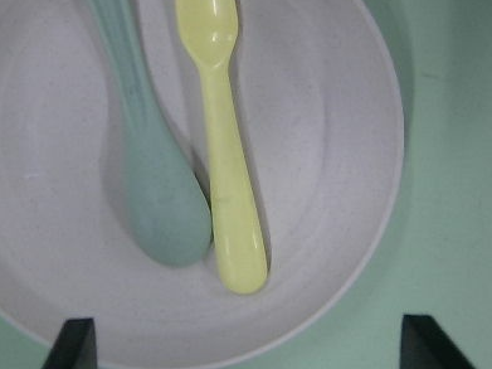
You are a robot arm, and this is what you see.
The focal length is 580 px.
Query: Sideways move to line up with the fork at 206,14, please.
Result: 0.011 metres left.
Query: Forward distance along the gripper's pointing direction, fingertips to the plate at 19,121?
Result: Around 0.100 metres.
Query: lateral delta fingertips to the plate
Result: 0.093 metres left.
